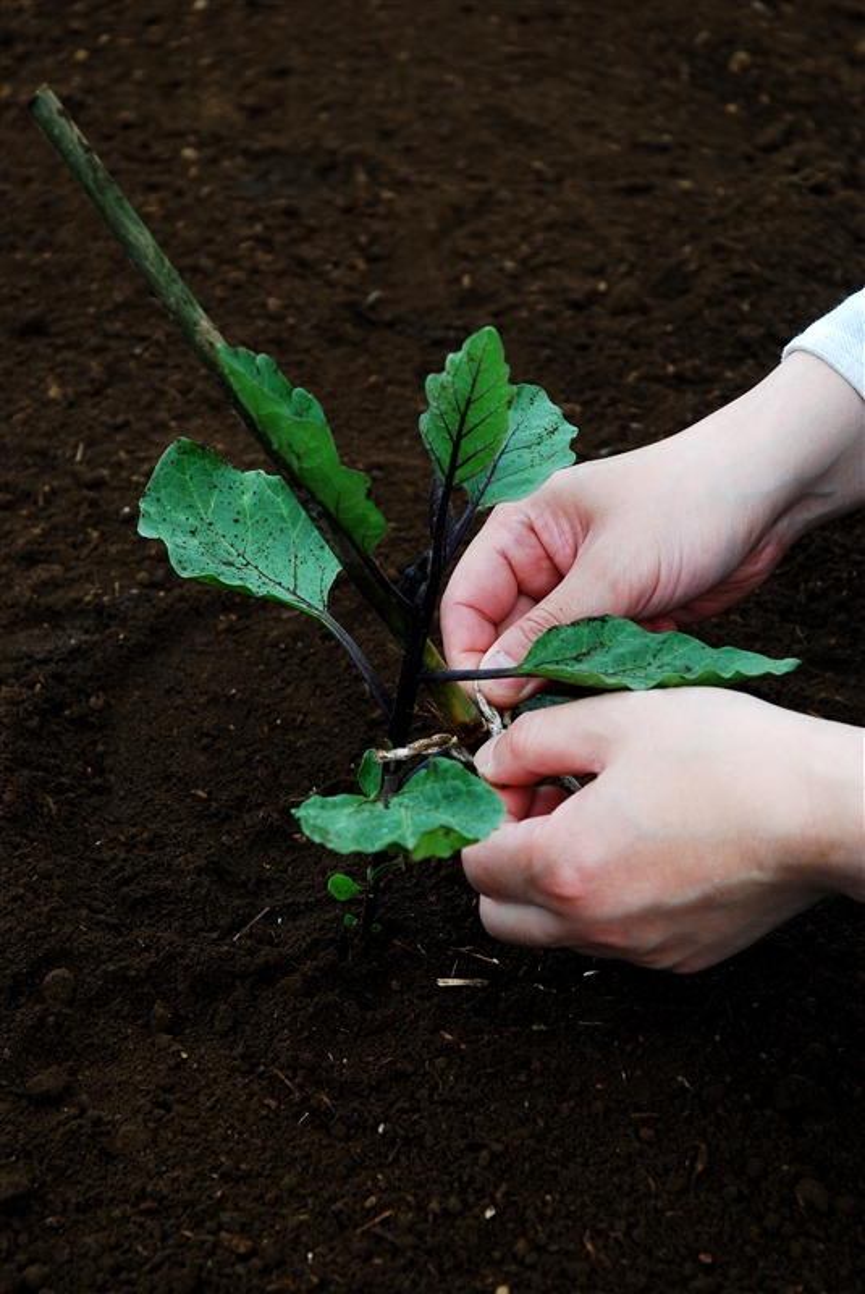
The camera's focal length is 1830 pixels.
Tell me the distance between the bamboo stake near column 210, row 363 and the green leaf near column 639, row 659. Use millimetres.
216 millimetres

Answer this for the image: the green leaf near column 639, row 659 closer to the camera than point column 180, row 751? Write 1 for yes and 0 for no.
1

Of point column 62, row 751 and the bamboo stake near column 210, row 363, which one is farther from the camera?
Point column 62, row 751

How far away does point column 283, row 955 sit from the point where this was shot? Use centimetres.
87.5 centimetres

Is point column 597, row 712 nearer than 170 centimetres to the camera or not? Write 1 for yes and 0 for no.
1

